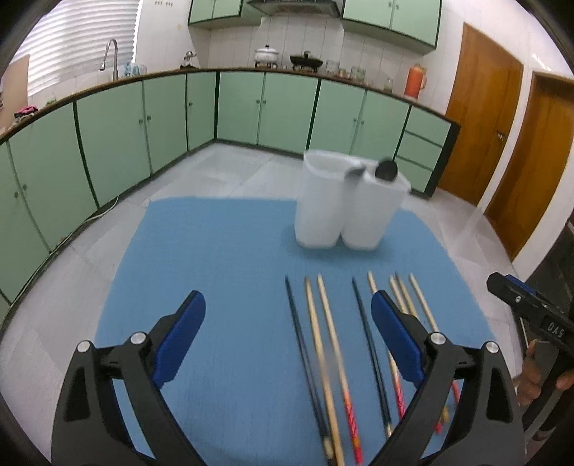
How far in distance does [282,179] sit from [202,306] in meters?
1.543

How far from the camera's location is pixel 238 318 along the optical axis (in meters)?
0.228

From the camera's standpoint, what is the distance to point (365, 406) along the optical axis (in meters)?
0.163

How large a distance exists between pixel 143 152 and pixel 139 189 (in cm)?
26.3

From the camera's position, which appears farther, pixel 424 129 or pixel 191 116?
pixel 191 116

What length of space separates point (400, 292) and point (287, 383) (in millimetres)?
203

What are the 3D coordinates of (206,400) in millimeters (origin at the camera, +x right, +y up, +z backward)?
(-77, -155, -153)

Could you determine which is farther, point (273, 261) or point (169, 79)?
point (169, 79)

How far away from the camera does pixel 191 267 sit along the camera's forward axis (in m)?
0.270

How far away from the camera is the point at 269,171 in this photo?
1641 millimetres

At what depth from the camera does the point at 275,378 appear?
18.3cm

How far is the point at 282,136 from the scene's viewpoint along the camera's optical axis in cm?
182.3

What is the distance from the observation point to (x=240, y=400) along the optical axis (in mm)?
160

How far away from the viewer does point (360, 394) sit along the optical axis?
0.174 meters

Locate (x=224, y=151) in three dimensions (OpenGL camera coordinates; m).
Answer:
(-0.594, 0.773, -1.874)

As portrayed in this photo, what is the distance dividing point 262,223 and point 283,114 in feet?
5.494

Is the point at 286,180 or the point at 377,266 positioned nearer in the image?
the point at 377,266

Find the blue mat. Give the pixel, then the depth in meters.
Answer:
(222,244), 0.309 meters
